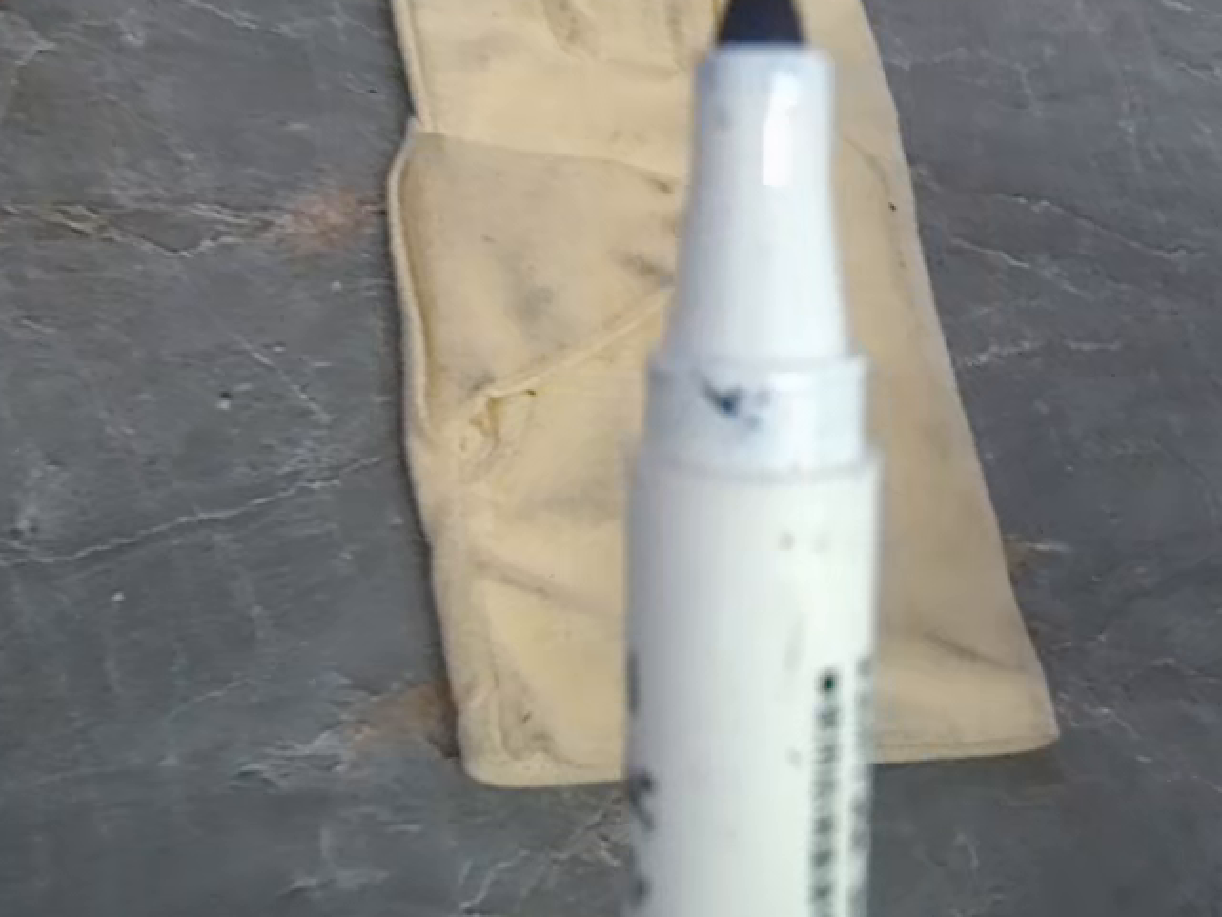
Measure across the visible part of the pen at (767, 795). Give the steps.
Physical span ≈ 1.2 cm
Endpoints: (629, 793), (869, 797)
Span in pixels = √((869 − 629)² + (797 − 793)²) = 240 px
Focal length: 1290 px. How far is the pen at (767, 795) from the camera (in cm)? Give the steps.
Depth = focal length × physical span ÷ span in pixels = 1290 × 1.2 ÷ 240 = 6.5 cm
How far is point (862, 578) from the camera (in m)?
0.063
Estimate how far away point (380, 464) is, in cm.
24.8
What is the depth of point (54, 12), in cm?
26.1
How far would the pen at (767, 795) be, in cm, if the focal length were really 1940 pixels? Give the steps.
Depth = focal length × physical span ÷ span in pixels = 1940 × 1.2 ÷ 240 = 9.7 cm
